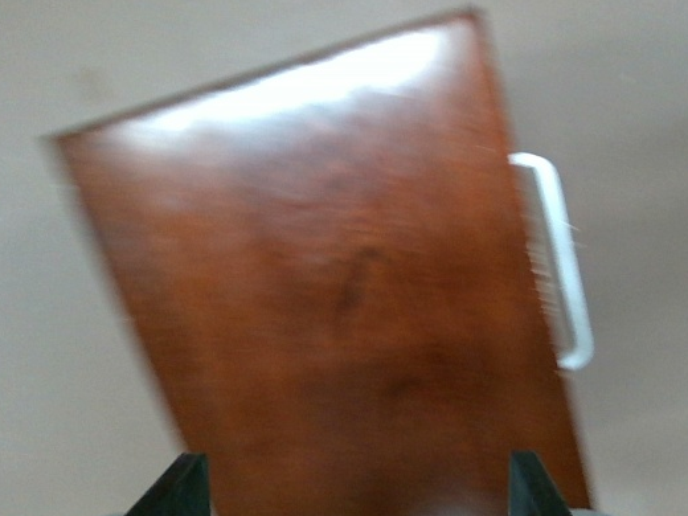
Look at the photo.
Is the box lid at pixel (335, 298) to the gripper's left or to its right? left
How far from the camera would you say the box lid at pixel (335, 298) is? [m] about 0.315 m
Up or down in the image to point at the box lid at pixel (335, 298)? up
